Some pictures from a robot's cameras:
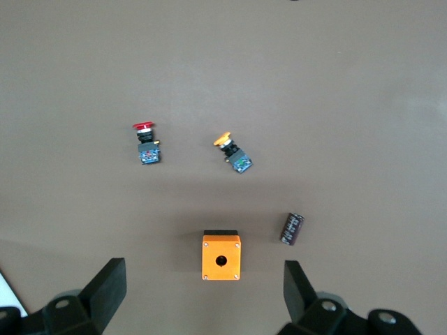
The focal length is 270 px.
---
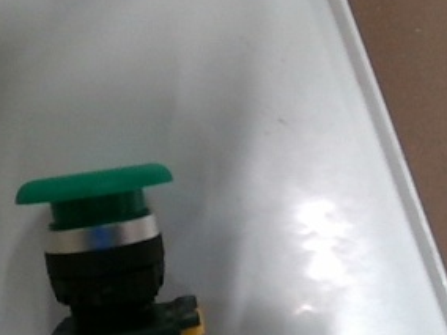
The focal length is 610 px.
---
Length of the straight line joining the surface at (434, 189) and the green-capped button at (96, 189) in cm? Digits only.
15.9

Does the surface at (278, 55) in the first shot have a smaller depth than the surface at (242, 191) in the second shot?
no

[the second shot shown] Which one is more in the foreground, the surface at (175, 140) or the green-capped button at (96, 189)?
green-capped button at (96, 189)

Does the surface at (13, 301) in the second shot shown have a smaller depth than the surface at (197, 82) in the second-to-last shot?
yes

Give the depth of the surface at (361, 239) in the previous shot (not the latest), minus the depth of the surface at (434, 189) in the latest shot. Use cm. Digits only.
33.6

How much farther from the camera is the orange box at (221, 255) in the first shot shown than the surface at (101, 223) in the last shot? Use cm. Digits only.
38.7

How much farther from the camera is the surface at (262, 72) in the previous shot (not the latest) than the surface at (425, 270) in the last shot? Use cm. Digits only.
35.5

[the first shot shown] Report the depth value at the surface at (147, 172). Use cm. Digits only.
54.4

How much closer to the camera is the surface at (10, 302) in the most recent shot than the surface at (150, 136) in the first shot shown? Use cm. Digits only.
34.9

